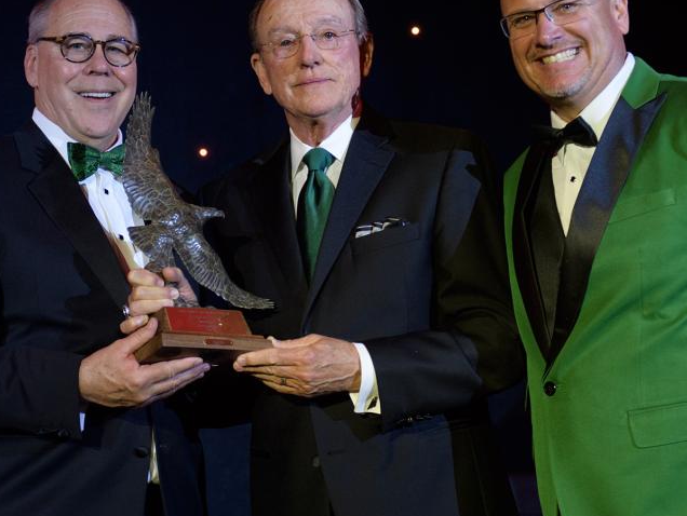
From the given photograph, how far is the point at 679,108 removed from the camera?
6.49ft

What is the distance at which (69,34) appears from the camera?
2424mm

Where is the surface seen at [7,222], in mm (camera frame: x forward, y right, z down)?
(2178, -757, -79)

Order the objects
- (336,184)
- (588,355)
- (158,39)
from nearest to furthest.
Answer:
1. (588,355)
2. (336,184)
3. (158,39)

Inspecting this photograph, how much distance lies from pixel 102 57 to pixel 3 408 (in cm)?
92

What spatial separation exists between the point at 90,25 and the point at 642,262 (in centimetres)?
147

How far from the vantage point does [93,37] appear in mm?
2438

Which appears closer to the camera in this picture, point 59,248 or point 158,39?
point 59,248

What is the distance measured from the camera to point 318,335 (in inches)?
80.7

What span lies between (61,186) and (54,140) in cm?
19

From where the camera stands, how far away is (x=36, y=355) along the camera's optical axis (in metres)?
2.05

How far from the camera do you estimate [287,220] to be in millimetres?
2371

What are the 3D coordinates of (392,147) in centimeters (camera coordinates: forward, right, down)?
(238, 12, -27)

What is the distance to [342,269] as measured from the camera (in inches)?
86.8

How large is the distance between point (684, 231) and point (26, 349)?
1.38 metres

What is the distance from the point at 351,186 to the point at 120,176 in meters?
0.53

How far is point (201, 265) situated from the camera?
2134 millimetres

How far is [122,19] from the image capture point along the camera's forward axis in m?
2.51

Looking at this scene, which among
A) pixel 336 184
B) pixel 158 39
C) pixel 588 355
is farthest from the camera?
pixel 158 39

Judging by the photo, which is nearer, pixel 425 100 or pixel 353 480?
pixel 353 480

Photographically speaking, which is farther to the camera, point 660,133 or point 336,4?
point 336,4

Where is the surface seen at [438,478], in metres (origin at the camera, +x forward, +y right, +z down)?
(2.09, 0.20, 0.48)

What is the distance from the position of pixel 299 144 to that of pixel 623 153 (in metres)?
0.88
